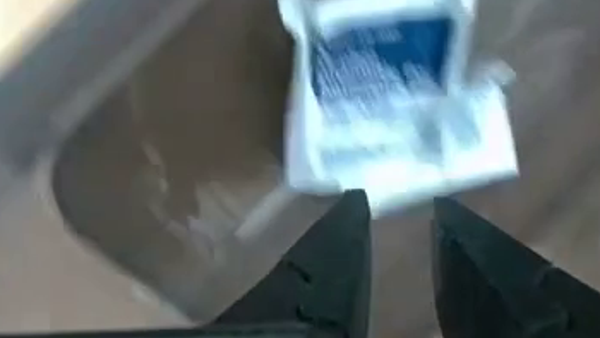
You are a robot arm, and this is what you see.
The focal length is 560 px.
Question: Depth estimate for the point at column 434, row 36, please.
Answer: 0.123 m

Question: The point at column 350, row 323 or the point at column 508, row 196: which one is farther away from the camera?
Answer: The point at column 508, row 196

Question: need distance the point at column 556, row 90 to the point at column 405, row 83
Answer: 0.059 m

Question: Depth to the point at column 59, row 225, please.
Answer: 0.145 m

Question: Of the point at column 556, row 90 and the point at column 405, row 83, which one is farther from the camera?
Answer: The point at column 556, row 90

Question: How far is the point at column 508, row 196 located from the point at column 59, row 225?
Answer: 0.125 m

Question: Tell me how far it is between the point at column 59, row 254 and the point at column 434, row 36.
Answer: 0.107 m

